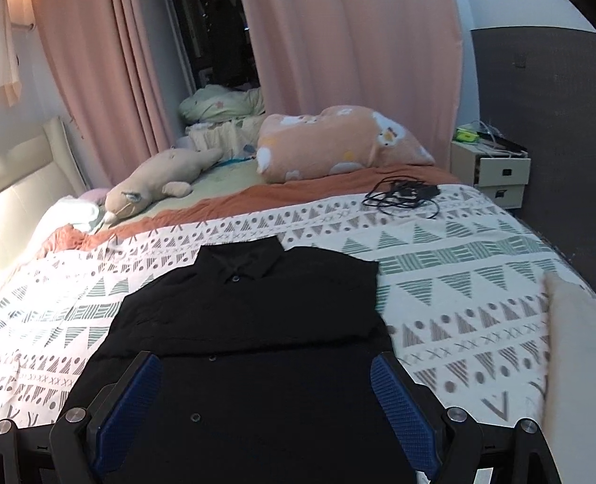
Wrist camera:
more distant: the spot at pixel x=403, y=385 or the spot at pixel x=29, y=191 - The spot at pixel x=29, y=191
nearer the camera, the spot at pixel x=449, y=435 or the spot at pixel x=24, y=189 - The spot at pixel x=449, y=435
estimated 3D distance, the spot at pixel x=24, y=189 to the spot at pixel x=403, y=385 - 153.6 cm
